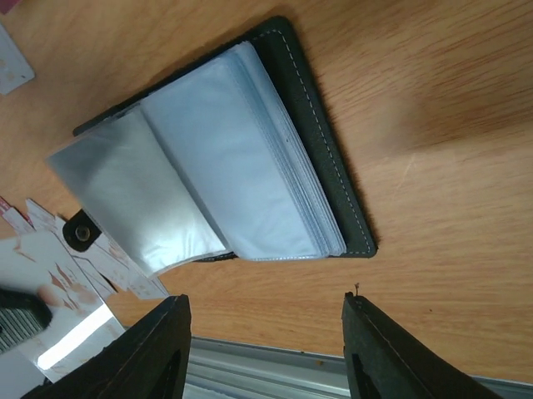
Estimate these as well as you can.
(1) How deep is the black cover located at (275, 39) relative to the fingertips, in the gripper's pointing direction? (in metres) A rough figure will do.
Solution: 0.05 metres
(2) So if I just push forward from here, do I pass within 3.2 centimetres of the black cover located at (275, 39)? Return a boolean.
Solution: False
